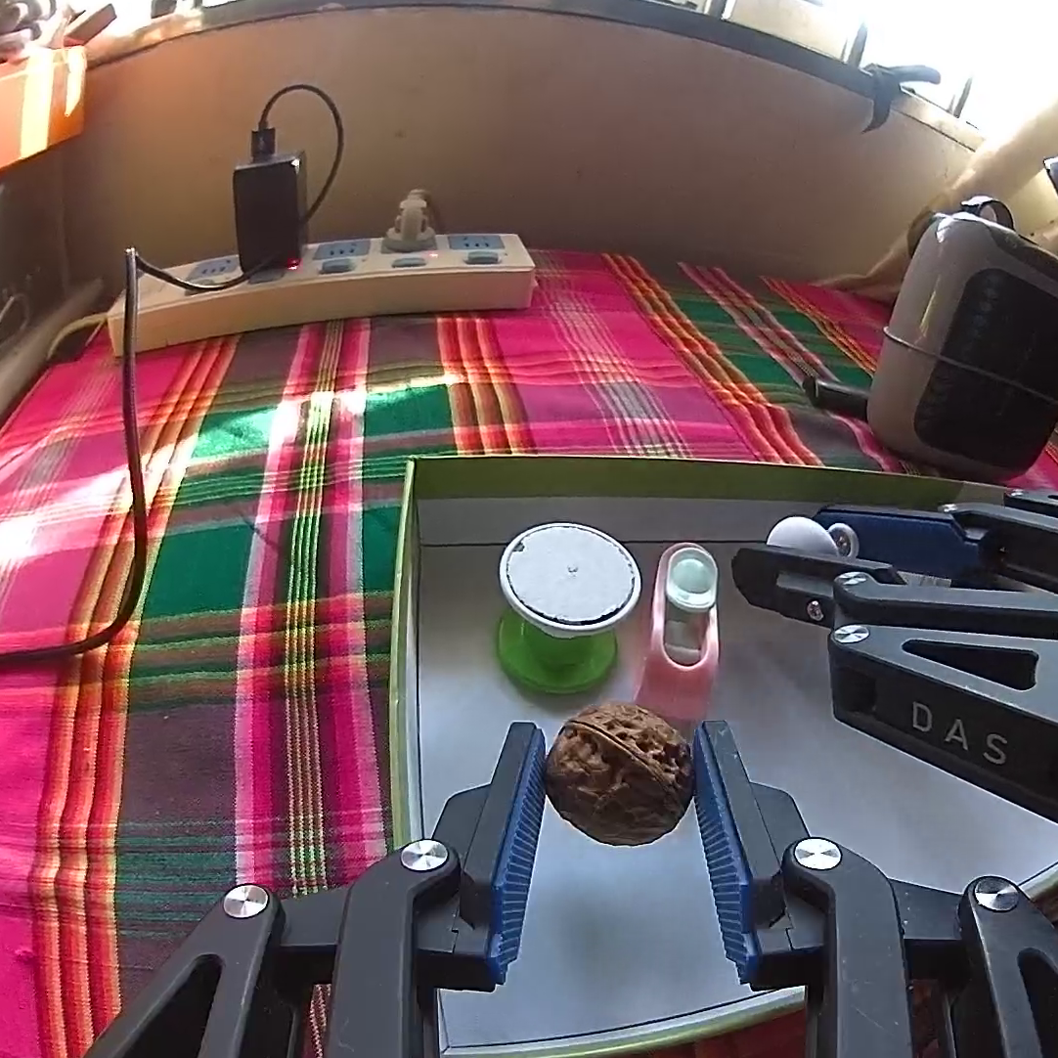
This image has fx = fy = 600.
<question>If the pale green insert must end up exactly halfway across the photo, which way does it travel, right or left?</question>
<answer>left</answer>
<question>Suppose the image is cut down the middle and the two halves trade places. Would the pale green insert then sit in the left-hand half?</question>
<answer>yes</answer>
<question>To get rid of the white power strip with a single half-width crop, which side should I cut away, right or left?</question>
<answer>left</answer>
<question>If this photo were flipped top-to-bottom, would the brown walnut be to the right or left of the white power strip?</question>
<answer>right</answer>
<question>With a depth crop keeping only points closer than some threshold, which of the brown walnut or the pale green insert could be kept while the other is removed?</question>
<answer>the brown walnut</answer>
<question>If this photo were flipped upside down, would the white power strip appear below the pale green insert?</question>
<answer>yes</answer>
